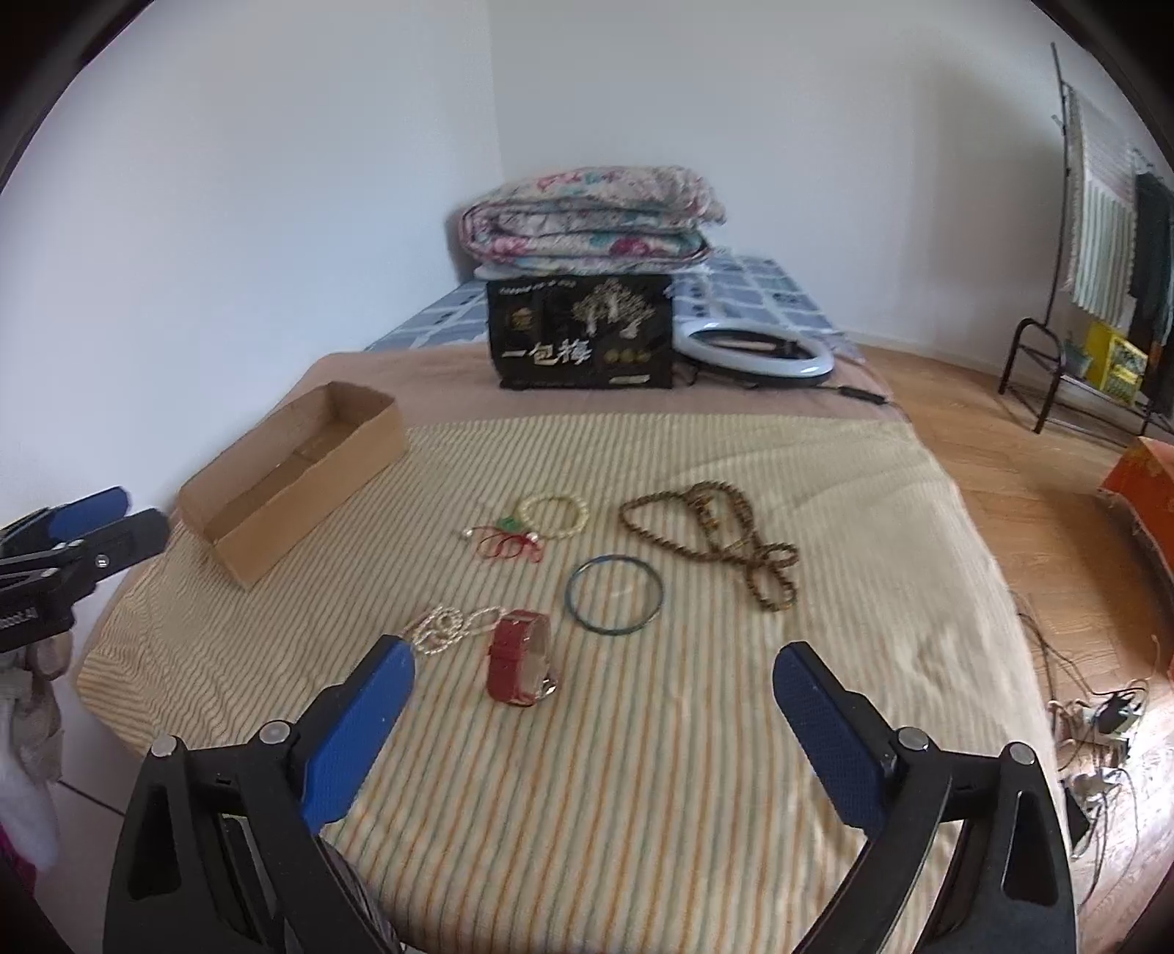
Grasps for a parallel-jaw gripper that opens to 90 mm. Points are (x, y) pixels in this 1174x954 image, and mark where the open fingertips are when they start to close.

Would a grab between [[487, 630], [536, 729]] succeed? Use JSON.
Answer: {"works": true}

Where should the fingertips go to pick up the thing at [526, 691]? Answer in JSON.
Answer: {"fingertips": [[506, 727], [536, 603]]}

